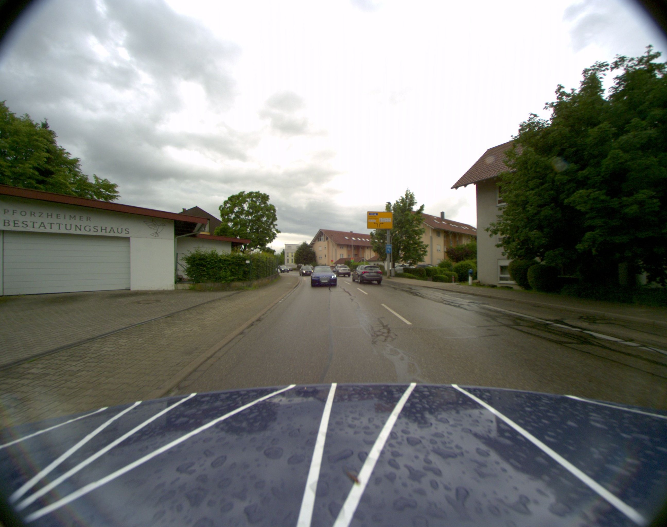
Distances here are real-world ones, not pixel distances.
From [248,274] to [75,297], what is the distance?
725 cm

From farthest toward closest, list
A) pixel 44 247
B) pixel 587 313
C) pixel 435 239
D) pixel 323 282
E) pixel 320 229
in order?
pixel 320 229
pixel 435 239
pixel 323 282
pixel 44 247
pixel 587 313

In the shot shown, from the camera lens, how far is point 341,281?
70.7ft

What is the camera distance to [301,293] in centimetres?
1366

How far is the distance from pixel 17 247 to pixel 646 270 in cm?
2541

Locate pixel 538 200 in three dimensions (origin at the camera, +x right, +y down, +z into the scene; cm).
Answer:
(830, -266, 953)

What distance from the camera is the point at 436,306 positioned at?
29.4ft

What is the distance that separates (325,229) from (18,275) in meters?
65.8

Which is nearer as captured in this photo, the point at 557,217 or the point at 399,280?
the point at 557,217

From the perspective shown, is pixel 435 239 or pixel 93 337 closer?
pixel 93 337

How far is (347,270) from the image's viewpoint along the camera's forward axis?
29655 mm

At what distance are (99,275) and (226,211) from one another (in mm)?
18232

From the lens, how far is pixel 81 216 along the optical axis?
32.4ft

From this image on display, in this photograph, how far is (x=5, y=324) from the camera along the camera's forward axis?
5.91m

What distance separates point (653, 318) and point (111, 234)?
19.7 metres

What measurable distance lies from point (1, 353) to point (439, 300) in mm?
12479

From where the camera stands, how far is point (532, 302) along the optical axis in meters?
9.76

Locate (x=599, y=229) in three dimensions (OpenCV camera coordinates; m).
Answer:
(8.17, -1.12, 7.22)

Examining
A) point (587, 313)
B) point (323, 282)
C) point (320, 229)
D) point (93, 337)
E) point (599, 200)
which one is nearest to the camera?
point (93, 337)

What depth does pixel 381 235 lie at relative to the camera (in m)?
28.6

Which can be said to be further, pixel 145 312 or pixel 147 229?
pixel 147 229

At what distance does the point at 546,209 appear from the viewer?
9572 millimetres

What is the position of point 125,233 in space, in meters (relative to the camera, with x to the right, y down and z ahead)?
(-9.55, -1.47, 10.67)
